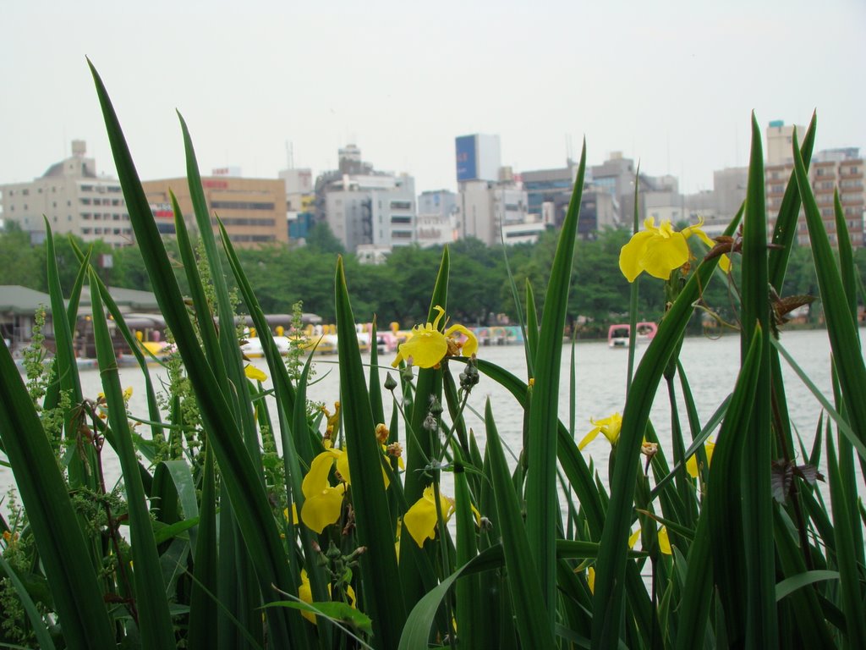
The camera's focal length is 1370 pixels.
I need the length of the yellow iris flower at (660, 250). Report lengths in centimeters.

Roughly 9 cm

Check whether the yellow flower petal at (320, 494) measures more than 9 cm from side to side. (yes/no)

No

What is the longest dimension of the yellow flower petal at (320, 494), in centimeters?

Roughly 7 cm

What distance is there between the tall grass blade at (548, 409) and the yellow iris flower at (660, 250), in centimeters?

Roughly 18 cm

